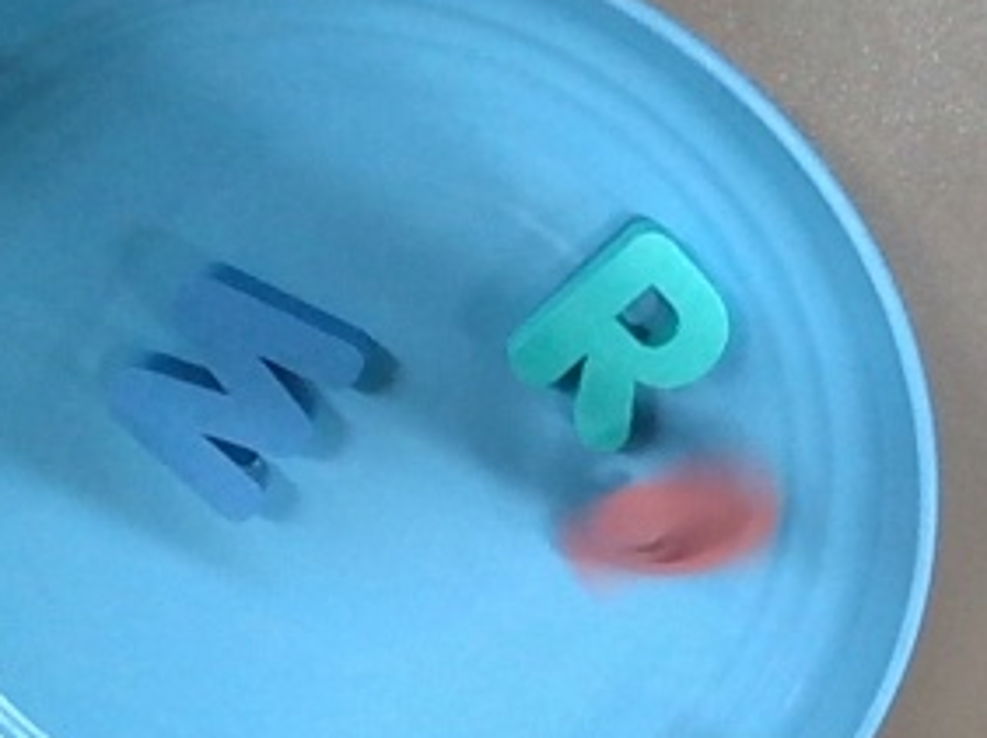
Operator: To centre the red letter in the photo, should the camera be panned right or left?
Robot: right
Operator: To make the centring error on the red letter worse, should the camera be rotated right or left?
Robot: left
